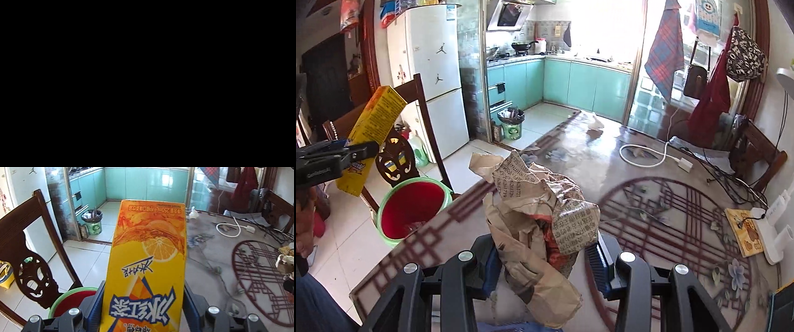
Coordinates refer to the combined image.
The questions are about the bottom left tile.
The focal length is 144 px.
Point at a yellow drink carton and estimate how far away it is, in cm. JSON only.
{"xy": [145, 277], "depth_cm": 9.5}
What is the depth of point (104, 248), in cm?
163.2
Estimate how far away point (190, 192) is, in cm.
113.5
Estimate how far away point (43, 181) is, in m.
1.11
